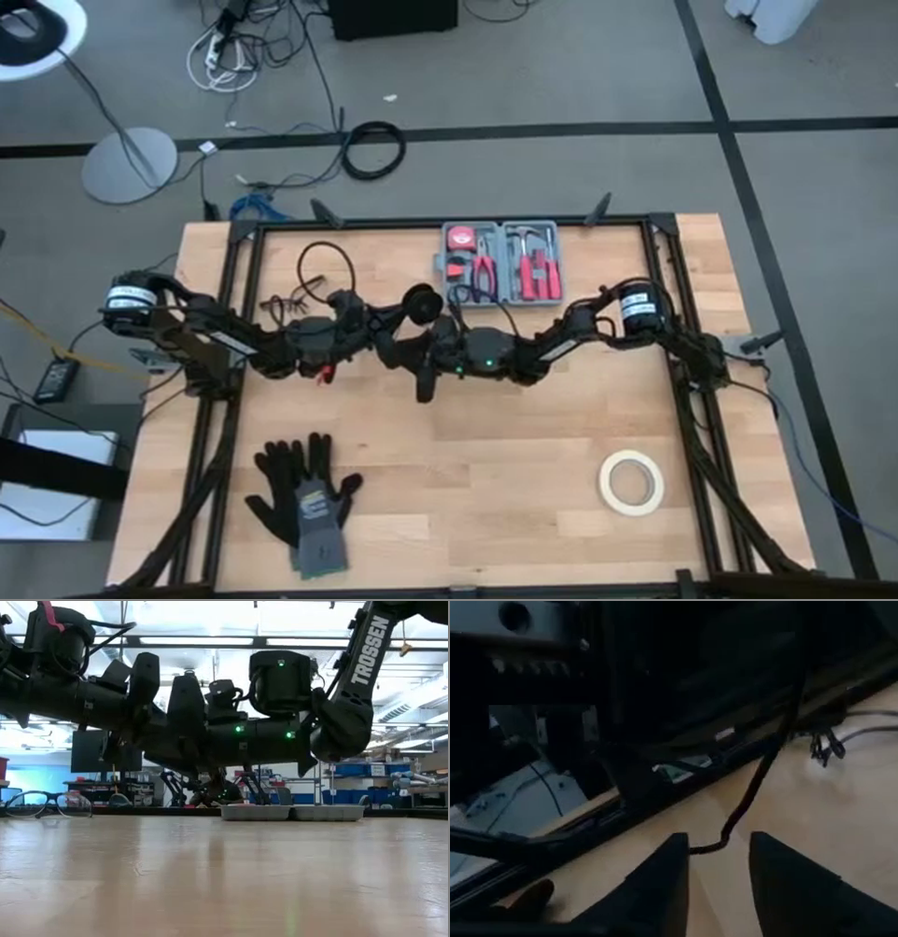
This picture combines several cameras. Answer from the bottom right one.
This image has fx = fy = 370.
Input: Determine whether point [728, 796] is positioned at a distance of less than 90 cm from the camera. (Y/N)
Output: Y
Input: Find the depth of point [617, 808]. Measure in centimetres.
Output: 42.7 cm
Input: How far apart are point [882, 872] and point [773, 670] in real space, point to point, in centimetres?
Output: 16.4 cm
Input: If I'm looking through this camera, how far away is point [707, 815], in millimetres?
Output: 350 mm
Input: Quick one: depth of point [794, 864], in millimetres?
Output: 81 mm
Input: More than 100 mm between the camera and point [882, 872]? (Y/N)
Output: Y
